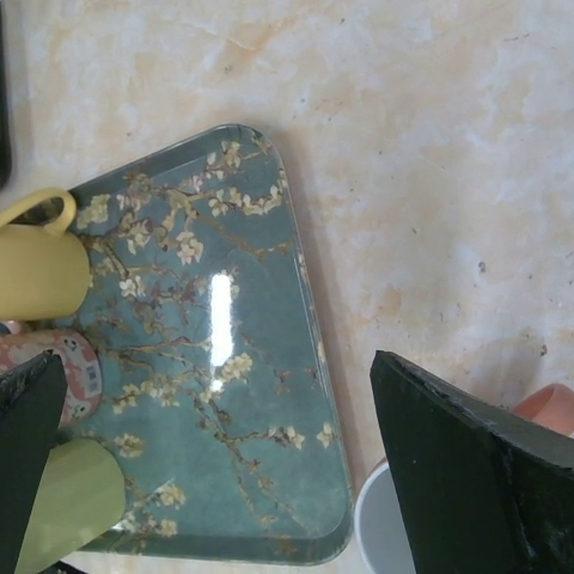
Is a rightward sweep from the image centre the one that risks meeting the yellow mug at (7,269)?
no
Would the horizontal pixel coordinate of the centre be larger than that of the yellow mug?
yes
